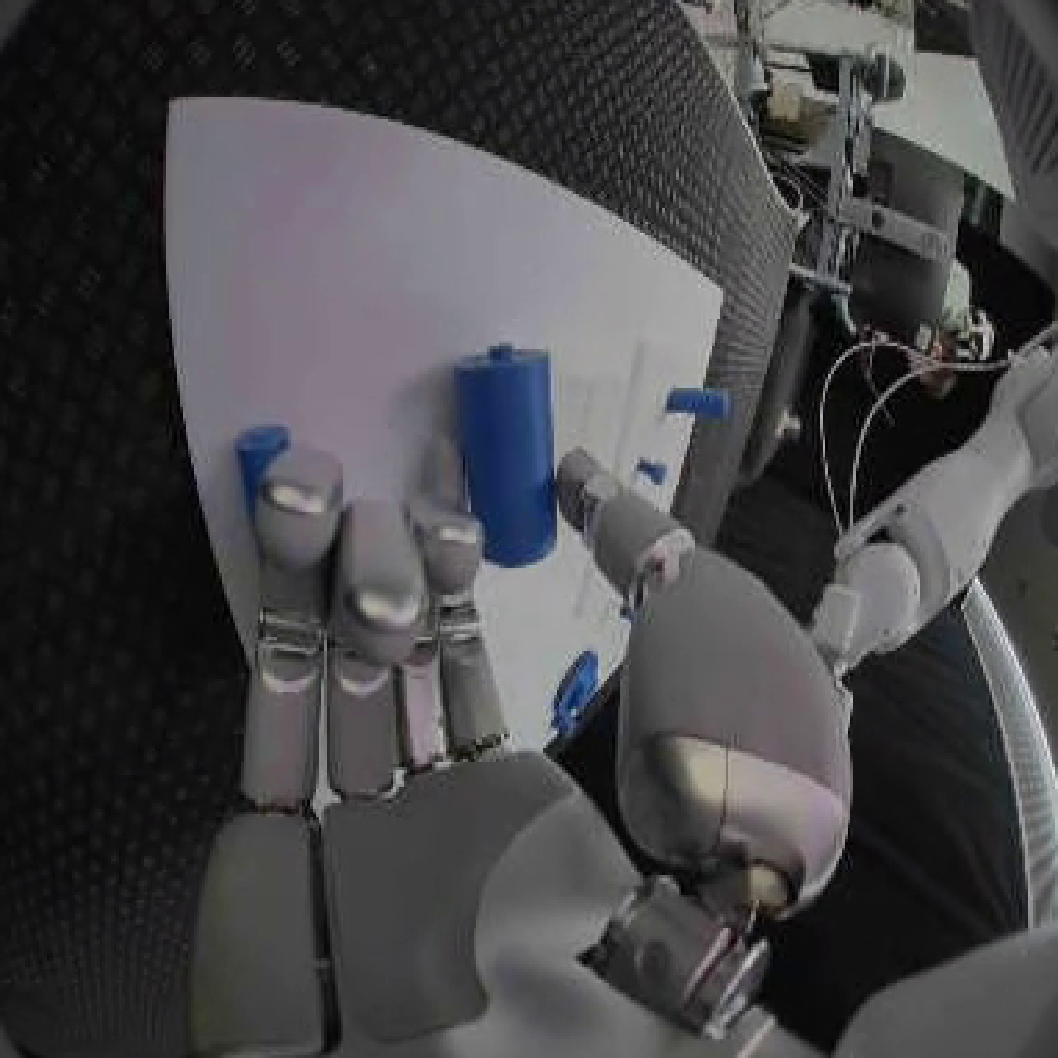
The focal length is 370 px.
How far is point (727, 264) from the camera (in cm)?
28.3
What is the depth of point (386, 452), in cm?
12.5
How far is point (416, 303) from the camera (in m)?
0.111
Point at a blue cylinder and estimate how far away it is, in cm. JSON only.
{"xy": [510, 450], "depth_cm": 12.3}
